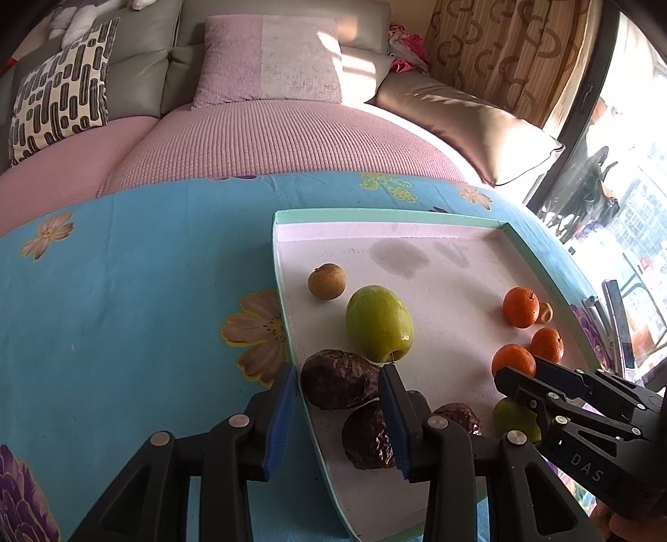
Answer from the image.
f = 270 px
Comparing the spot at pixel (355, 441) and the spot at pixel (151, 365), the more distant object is the spot at pixel (151, 365).
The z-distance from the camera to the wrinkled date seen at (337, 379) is 12.4 cm.
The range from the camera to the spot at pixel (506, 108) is 65.4 cm.
